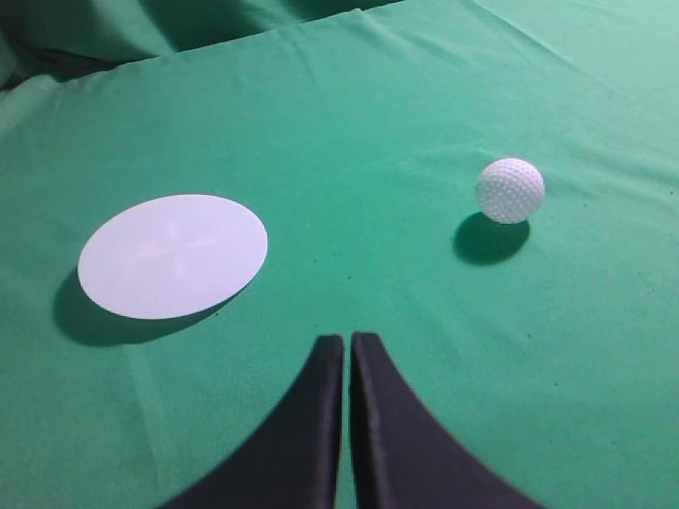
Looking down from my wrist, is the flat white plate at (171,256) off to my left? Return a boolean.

True

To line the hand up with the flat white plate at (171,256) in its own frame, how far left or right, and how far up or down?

Left by 11.5 cm, down by 6.3 cm

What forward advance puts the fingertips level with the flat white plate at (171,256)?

21.7 cm

